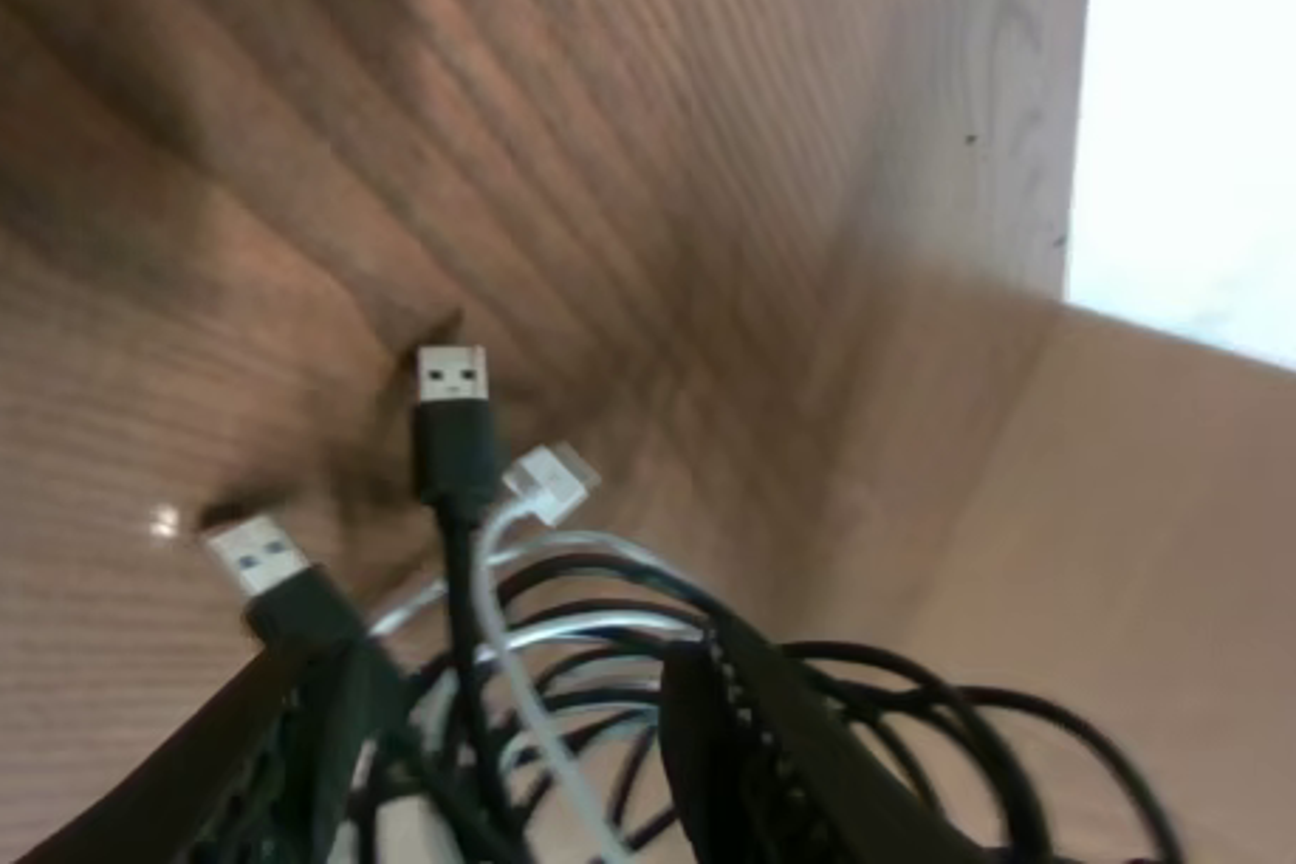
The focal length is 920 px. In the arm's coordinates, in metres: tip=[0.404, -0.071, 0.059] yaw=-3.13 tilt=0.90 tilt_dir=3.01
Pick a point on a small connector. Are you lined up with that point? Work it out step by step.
Small connector: at (258, 552)
Where the gripper would land if lowered straight down: (138, 427)
Offset right in the picture ≈ 0.011 m
Offset up in the picture ≈ -0.027 m
Picture right, in the arm's axes = (cos(yaw), sin(yaw)) = (cos(-3.13), sin(-3.13)) = (-1.000, -0.012)
Picture up, in the arm's axes = (-sin(yaw), cos(yaw)) = (0.012, -1.000)
Move = offset right × picture right + offset up × picture up = 0.011 × (-1.000, -0.012) + (-0.027) × (0.012, -1.000) = (-0.011, 0.027) m
New position = tip + move = (0.404, -0.071) + (-0.011, 0.027) = (0.393, -0.044) m
Length of the move = √((-0.011)² + 0.027²) = 0.029 m
Lined up (within 0.02 m)? 0.029 ≥ 0.02, so no
